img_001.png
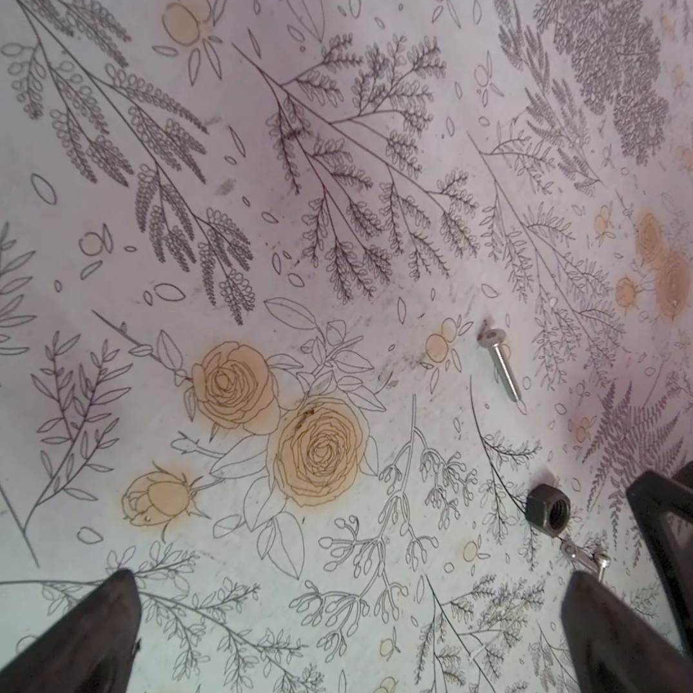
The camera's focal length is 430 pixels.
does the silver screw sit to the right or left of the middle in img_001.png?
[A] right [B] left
A
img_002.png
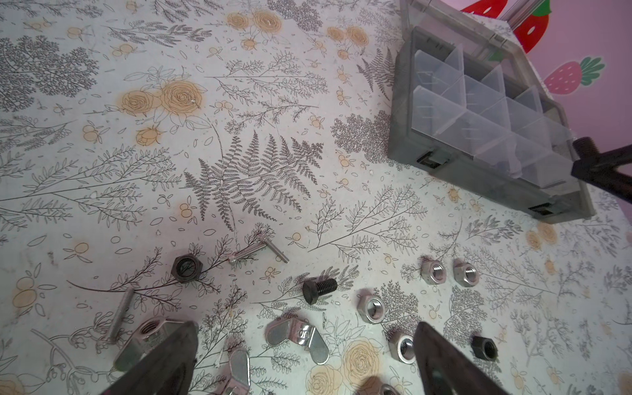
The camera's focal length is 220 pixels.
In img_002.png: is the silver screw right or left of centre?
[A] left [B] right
A
